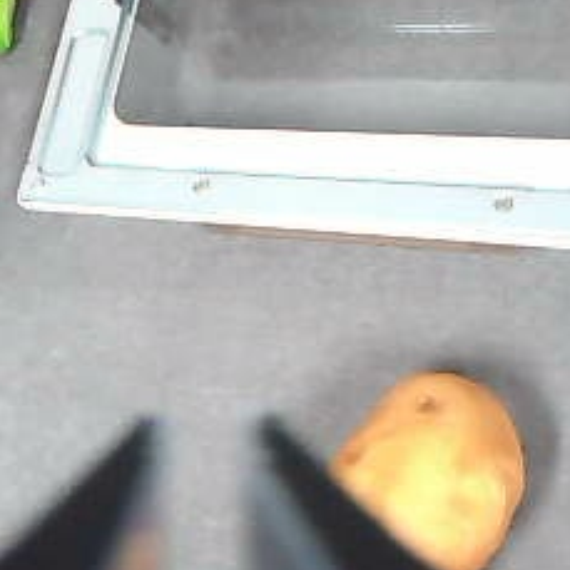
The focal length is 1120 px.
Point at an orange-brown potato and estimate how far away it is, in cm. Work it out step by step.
Pixel: (431, 464)
Edge pixels: (374, 406), (510, 520)
Span in the image = √((510 − 374)² + (520 − 406)²) = 177 px
Actual span ≈ 6.0 cm
Distance = focal length × actual span / span in the image = 1120 × 6.0 / 177 = 38.0 cm
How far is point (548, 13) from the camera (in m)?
0.47
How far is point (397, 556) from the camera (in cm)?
9.6
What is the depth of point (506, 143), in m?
0.42
